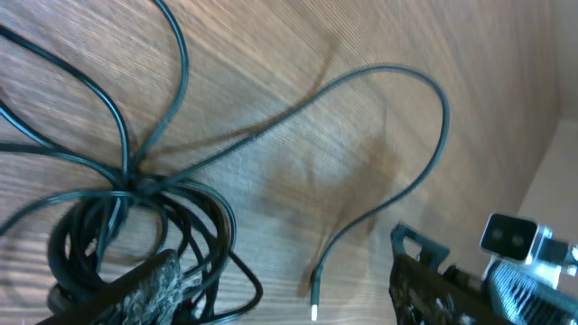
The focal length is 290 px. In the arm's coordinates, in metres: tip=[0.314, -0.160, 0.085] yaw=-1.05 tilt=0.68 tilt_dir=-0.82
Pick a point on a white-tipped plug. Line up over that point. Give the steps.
White-tipped plug: at (313, 306)
Spot straight below the gripper: (183, 180)
Offset right in the picture: about 0.112 m
Offset up in the picture: about -0.159 m
Picture right, in the arm's axes = (cos(yaw), sin(yaw)) = (cos(-1.05), sin(-1.05)) = (0.498, -0.867)
Picture up, in the arm's axes = (-sin(yaw), cos(yaw)) = (0.867, 0.498)
Move = offset right * picture right + offset up * picture up = 0.112 * (0.498, -0.867) + (-0.159) * (0.867, 0.498) = (-0.082, -0.176) m
Goal = tip + move = (0.314, -0.160) + (-0.082, -0.176) = (0.232, -0.336) m
Distance to move = sqrt((-0.082)^2 + (-0.176)^2) = 0.194 m
Lined up already (within 0.02 m)? 0.194 >= 0.02, so no
